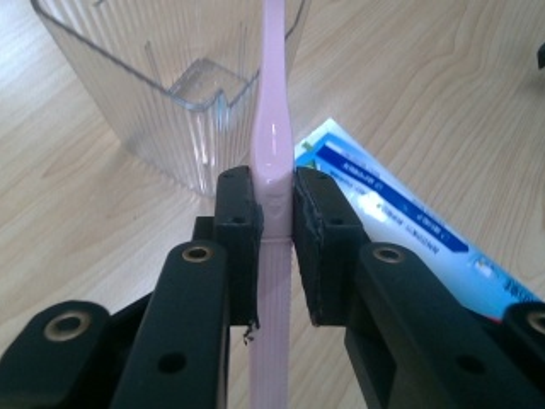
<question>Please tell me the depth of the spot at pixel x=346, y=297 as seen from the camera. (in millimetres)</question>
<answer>It's roughly 84mm from the lens.</answer>
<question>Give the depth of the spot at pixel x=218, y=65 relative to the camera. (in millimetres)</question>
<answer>Its depth is about 289mm.</answer>
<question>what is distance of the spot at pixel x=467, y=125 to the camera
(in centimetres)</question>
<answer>Somewhere near 29.2cm.</answer>
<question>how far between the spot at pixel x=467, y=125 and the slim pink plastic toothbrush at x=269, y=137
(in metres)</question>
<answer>About 0.249m, straight-line.</answer>
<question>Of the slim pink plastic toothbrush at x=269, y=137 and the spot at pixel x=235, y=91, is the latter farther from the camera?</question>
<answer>Yes</answer>
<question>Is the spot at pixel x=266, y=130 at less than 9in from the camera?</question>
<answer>Yes</answer>
